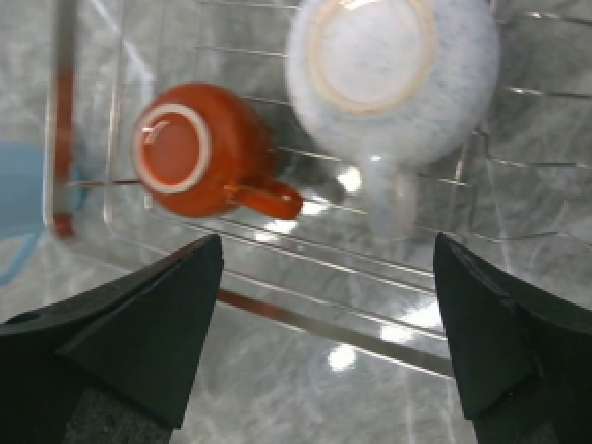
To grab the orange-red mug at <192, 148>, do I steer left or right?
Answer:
Going by the photo, left.
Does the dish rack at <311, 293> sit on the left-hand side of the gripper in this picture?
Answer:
yes
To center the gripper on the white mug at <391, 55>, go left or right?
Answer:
Right, judging by the image.
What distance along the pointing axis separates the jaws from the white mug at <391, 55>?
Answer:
6.0cm ahead.
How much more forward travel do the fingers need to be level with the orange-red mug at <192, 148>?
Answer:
Roughly 8.2cm ahead of the tips.
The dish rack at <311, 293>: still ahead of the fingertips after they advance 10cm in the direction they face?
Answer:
no
